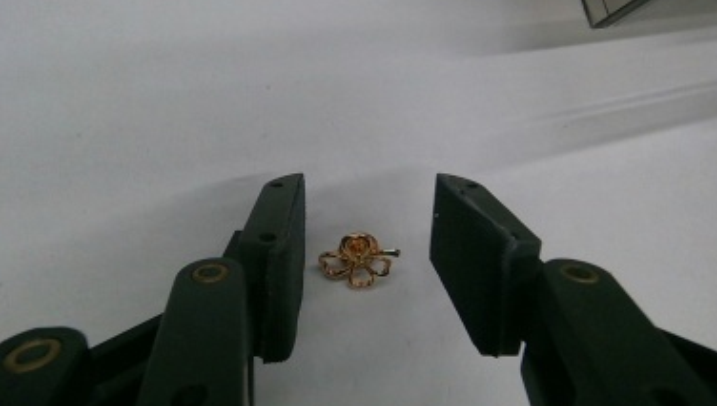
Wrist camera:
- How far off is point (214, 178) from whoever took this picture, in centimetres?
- 11.5 centimetres
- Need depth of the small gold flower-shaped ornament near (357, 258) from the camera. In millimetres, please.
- 116 millimetres
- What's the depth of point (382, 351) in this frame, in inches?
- 4.6 inches
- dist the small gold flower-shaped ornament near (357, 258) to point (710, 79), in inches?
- 6.9 inches
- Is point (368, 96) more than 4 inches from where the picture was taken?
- yes
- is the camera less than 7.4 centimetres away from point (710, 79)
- no
